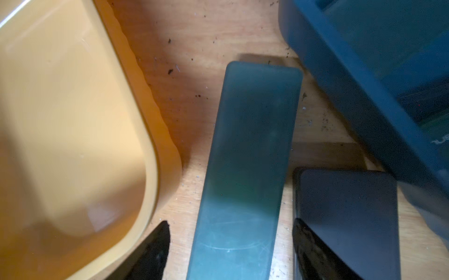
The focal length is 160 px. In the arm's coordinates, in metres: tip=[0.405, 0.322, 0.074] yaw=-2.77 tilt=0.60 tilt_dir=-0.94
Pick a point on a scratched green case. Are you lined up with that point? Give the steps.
Scratched green case: at (233, 246)
Spot straight below the gripper: (240, 212)
Offset right in the picture ≈ -0.005 m
Offset up in the picture ≈ -0.024 m
Picture right, in the arm's axes = (cos(yaw), sin(yaw)) = (cos(-2.77), sin(-2.77)) = (-0.932, -0.363)
Picture up, in the arm's axes = (-sin(yaw), cos(yaw)) = (0.363, -0.932)
Move = offset right × picture right + offset up × picture up = -0.005 × (-0.932, -0.363) + (-0.024) × (0.363, -0.932) = (-0.004, 0.024) m
New position = tip + move = (0.405, 0.322) + (-0.004, 0.024) = (0.401, 0.346) m
Length of the move = √((-0.004)² + 0.024²) = 0.024 m
Lined up (within 0.02 m)? 0.024 ≥ 0.02, so no
